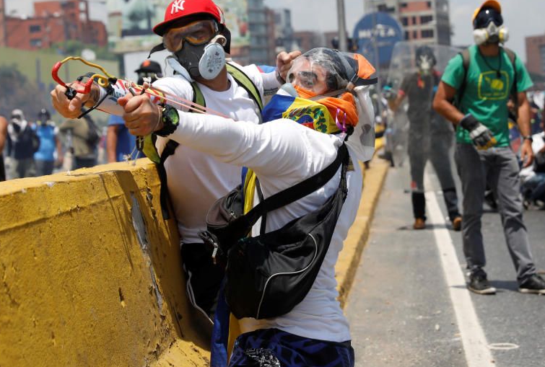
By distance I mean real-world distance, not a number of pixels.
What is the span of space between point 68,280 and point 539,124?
2953 centimetres

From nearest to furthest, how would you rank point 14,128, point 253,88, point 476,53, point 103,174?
point 103,174, point 253,88, point 476,53, point 14,128

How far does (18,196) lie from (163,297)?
1.40 metres

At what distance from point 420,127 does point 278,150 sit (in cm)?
962

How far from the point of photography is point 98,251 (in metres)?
3.52

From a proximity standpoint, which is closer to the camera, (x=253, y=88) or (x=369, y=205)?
(x=253, y=88)

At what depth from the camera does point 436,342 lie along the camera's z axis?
609 cm

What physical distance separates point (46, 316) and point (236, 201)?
3.26ft

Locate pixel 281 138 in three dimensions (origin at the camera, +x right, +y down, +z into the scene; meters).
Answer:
(0.03, -0.14, 2.98)

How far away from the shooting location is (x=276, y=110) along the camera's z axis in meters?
3.48

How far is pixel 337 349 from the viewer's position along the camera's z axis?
10.3ft

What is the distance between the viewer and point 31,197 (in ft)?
9.97

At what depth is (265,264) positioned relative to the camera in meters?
3.03

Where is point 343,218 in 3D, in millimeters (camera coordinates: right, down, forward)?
(238, 115, 3246)

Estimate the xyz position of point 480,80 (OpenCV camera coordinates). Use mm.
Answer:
(1612, -801, 7583)

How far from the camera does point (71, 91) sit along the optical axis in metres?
3.48

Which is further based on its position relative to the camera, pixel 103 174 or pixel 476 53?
pixel 476 53

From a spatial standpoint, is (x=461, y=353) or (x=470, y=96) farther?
(x=470, y=96)

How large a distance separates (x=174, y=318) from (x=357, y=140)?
4.28ft

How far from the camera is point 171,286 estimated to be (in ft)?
14.4

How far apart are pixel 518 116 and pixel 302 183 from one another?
201 inches

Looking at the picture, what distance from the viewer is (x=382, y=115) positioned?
1142 inches

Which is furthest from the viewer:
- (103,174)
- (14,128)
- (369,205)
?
(14,128)
